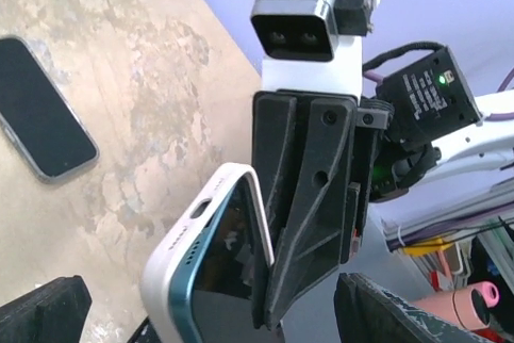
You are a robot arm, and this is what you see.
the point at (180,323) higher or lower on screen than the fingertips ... lower
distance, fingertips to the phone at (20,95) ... 37.7 centimetres
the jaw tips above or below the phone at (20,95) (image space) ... below
